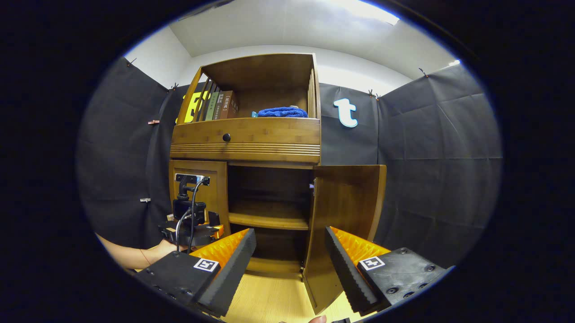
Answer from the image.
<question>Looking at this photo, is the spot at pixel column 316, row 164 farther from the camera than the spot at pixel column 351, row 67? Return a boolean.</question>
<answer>false</answer>
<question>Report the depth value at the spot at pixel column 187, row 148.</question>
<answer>roughly 424 mm</answer>
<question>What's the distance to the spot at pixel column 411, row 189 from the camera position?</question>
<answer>roughly 649 mm</answer>
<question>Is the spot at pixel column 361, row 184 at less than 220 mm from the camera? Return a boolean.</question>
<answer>true</answer>
